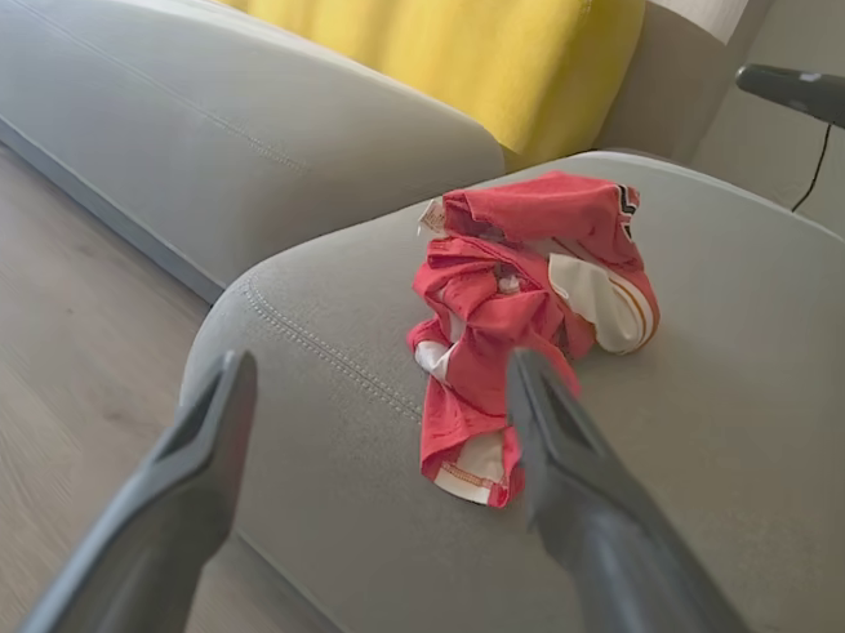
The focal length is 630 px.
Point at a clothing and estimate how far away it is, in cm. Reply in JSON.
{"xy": [530, 282], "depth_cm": 46.4}
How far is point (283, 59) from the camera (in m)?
1.053
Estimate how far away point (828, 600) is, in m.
0.399
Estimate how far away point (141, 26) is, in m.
1.048
